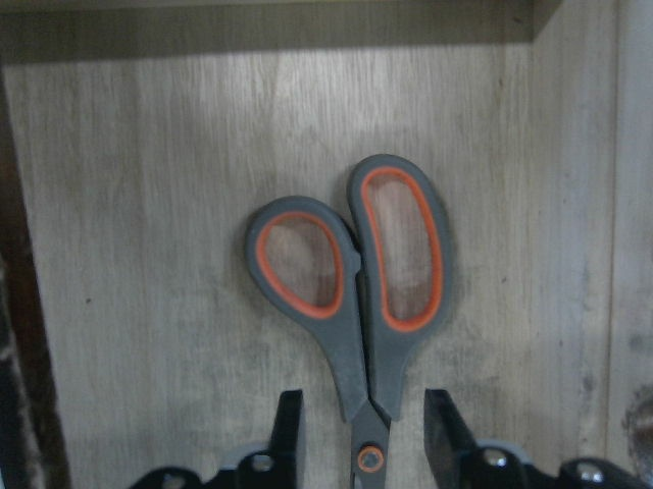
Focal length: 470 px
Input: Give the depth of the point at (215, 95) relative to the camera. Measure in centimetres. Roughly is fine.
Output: Close to 17 cm.
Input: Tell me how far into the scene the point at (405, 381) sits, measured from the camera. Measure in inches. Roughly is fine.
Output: 8 in from the camera.
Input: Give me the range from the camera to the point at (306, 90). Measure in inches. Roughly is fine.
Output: Roughly 7 in.
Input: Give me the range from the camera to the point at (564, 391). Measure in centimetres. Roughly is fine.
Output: Approximately 18 cm.
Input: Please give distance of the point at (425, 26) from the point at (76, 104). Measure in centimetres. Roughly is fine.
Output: About 13 cm, straight-line.
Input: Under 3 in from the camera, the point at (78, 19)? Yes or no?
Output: no
